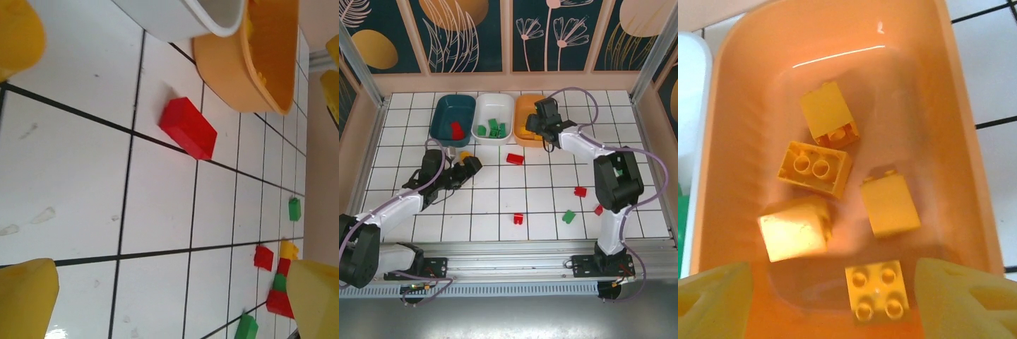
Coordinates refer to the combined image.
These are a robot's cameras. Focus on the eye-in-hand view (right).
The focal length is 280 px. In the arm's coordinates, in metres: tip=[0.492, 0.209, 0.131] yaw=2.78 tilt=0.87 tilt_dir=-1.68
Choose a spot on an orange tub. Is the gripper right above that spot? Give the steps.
Orange tub: at (963, 134)
Going straight down, the gripper lands at: (866, 277)
Error right in the picture ≈ 0.059 m
Error up in the picture ≈ 0.068 m
Picture right, in the arm's axes = (cos(yaw), sin(yaw)) = (cos(2.78), sin(2.78)) = (-0.935, 0.354)
Picture up, in the arm's axes = (-sin(yaw), cos(yaw)) = (-0.354, -0.935)
Move = error right × picture right + error up × picture up = 0.059 × (-0.935, 0.354) + 0.068 × (-0.354, -0.935) = (-0.079, -0.043) m
Goal = tip + move = (0.492, 0.209) + (-0.079, -0.043) = (0.413, 0.166) m
Distance to move = √((-0.079)² + (-0.043)²) = 0.090 m
Lined up (within 0.02 m)? 0.090 ≥ 0.02, so no
